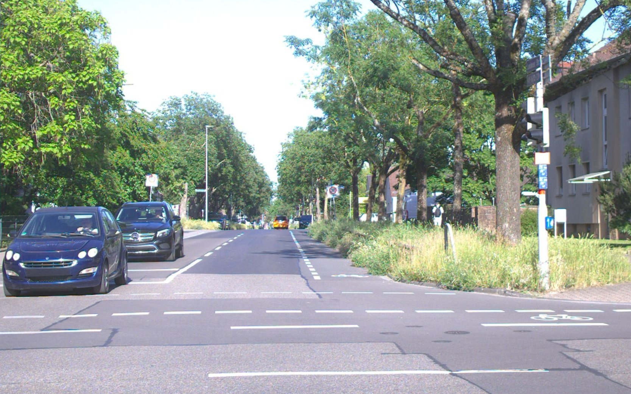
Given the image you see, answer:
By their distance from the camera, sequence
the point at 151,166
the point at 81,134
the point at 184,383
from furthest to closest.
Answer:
the point at 151,166 > the point at 81,134 > the point at 184,383

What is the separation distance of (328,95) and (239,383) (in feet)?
172

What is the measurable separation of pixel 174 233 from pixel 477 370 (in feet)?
76.2

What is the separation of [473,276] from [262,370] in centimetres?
1114

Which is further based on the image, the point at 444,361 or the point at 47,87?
the point at 47,87

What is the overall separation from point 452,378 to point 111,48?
35.9 meters

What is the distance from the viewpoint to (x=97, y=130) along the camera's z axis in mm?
43501

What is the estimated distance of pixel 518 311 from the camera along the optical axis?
17696 millimetres

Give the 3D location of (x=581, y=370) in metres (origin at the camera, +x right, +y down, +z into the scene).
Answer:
(2.34, 1.52, 11.48)

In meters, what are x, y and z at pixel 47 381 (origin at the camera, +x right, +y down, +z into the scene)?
(-2.27, 1.55, 10.95)

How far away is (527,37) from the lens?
28097 mm

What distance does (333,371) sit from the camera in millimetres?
11351

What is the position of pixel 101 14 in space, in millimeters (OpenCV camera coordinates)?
(-6759, -5733, 40936)

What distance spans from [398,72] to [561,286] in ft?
79.0

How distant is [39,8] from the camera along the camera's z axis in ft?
137

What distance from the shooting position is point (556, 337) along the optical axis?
1408cm

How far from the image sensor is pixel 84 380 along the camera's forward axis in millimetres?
10999

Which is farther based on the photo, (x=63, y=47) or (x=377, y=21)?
(x=377, y=21)

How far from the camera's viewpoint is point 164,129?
7160 cm

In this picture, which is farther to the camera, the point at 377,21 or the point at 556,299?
the point at 377,21

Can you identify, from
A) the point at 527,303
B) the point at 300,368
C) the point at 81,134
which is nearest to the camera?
the point at 300,368

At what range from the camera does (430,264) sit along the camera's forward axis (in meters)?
24.5

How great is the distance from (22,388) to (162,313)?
21.9 ft
